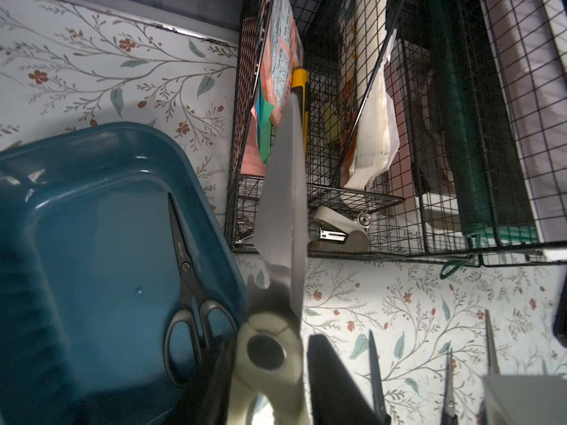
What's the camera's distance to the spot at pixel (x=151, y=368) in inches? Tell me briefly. Its depth is about 8.2 inches.
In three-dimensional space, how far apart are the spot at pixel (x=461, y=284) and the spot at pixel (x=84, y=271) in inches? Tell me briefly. Roughly 18.8 inches in a straight line.
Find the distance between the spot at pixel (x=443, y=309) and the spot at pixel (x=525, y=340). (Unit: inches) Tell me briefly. My estimate is 6.7 inches.
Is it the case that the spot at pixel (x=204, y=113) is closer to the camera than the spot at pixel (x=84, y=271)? No
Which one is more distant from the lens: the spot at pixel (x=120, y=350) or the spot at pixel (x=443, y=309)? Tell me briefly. Probably the spot at pixel (x=443, y=309).
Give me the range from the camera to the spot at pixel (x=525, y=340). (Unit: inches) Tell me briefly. About 15.7 inches.
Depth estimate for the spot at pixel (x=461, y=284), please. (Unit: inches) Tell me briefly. Its depth is about 14.7 inches.
